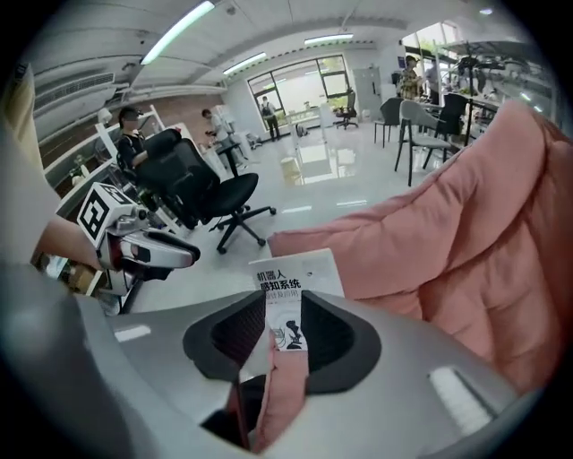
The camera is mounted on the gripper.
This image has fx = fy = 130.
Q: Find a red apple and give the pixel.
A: I can't find the red apple in this picture.
Q: the depth at the book? Round it.
A: 27 cm
